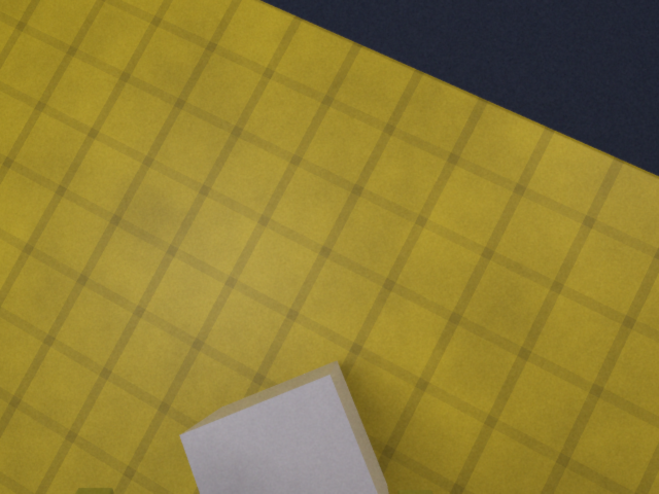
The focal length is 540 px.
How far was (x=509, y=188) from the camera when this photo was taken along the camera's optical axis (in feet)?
0.816

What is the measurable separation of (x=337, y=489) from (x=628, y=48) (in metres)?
1.089

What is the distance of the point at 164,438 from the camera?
0.243 meters

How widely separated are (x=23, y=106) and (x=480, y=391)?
10.33 inches

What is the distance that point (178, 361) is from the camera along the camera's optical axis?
0.247 meters

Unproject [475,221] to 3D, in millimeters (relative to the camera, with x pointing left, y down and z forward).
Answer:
(-66, -11, 248)

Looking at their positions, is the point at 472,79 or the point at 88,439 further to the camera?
the point at 472,79

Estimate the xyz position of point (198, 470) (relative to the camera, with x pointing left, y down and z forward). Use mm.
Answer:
(46, 78, 185)

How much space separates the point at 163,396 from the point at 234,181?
10.6cm

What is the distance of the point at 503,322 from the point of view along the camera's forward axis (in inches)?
9.50

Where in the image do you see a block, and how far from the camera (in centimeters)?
[286,442], 18.4 centimeters

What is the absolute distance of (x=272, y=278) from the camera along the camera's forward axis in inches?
9.82

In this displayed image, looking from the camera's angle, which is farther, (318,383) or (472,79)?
(472,79)

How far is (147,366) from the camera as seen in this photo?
9.75 inches

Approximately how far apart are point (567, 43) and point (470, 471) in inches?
39.14

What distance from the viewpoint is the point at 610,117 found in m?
0.998

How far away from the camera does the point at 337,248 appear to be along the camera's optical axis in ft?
0.819

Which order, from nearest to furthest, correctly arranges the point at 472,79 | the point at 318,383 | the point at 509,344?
1. the point at 318,383
2. the point at 509,344
3. the point at 472,79
